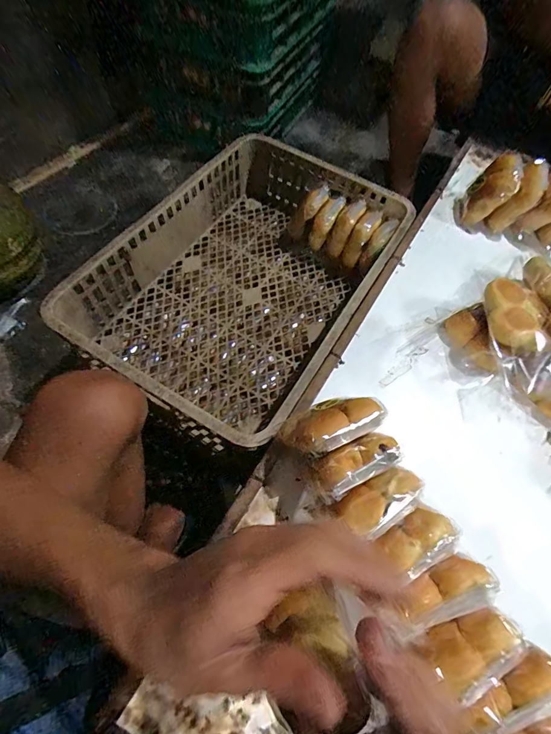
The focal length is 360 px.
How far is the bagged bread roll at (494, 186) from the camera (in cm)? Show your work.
Endpoints: (522, 159), (459, 225)
True span ≈ 17.1 cm
Apparent span = √((522 − 459)² + (225 − 159)²) = 91 px
Distance = focal length × true span / apparent span = 360 × 17.1 / 91 = 67.6 cm
